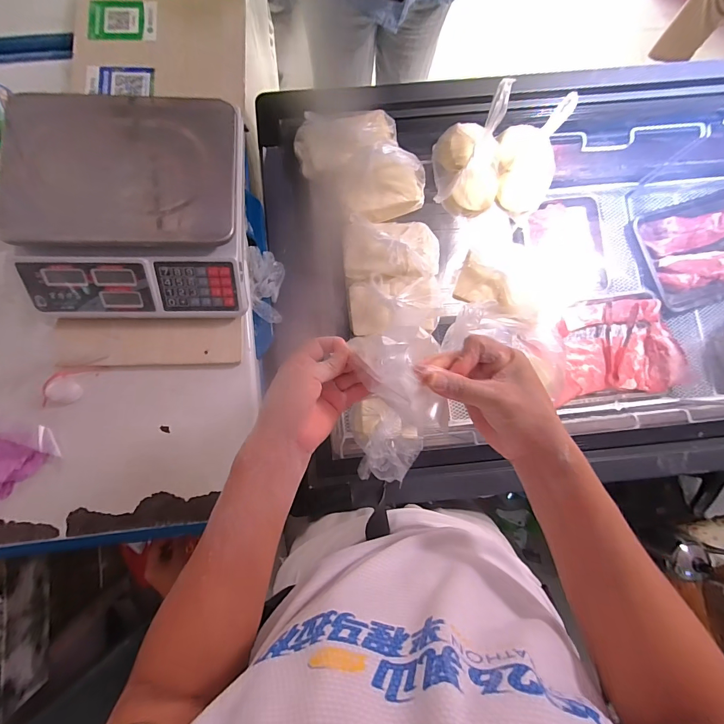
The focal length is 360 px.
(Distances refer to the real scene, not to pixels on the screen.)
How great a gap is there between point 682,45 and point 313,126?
1.819 m

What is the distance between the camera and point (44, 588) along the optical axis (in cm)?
77.1

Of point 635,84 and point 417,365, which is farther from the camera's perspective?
point 635,84

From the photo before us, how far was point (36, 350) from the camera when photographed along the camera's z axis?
582 millimetres

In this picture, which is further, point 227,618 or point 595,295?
point 595,295

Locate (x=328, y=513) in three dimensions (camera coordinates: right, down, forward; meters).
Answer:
(-0.060, 0.270, 0.647)

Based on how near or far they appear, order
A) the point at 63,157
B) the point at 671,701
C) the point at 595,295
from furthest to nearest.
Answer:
the point at 595,295 → the point at 63,157 → the point at 671,701

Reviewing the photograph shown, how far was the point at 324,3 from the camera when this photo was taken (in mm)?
818

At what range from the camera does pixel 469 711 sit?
0.199 metres

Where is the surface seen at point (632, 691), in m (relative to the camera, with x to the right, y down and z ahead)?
(0.219, 0.266, 0.294)

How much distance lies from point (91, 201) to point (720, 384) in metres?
1.542

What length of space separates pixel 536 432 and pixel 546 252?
88.3 cm

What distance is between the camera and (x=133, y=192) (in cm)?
52.8

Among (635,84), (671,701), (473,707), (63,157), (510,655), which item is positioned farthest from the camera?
(635,84)

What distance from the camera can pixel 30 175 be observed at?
19.93 inches

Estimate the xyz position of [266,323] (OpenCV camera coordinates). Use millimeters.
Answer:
(-175, -70, 663)

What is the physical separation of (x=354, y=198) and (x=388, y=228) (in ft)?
0.267

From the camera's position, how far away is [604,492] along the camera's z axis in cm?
33.1

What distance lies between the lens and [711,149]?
0.871 m

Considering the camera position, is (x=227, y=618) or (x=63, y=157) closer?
(x=227, y=618)

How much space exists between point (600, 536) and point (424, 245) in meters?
0.525

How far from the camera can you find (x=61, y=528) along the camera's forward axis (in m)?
0.578

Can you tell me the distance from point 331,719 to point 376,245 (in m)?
0.595
